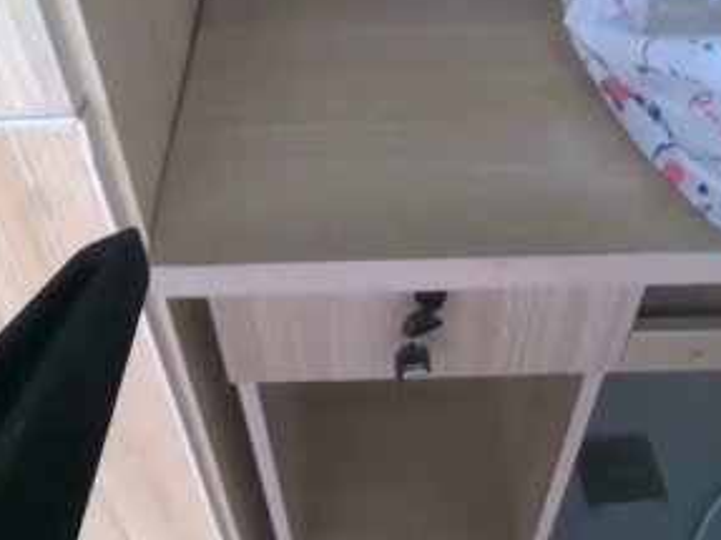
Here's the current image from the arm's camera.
- Estimate depth: the spot at pixel (689,254).
- About 50.1 cm.
- Camera-to-spot at pixel (584,385) range?
- About 65.6 cm.
- Say which is more distant from the camera: the spot at pixel (644,405) or the spot at pixel (282,187).
- The spot at pixel (644,405).
- Estimate the distance between the camera and the spot at pixel (468,347).
- About 58.3 cm.
- Assess if the spot at pixel (649,162) is at a larger distance from the camera than the spot at pixel (222,453). (Y/N)
- N.
- distance the spot at pixel (282,187) and the spot at pixel (649,162)
- About 24.6 cm.
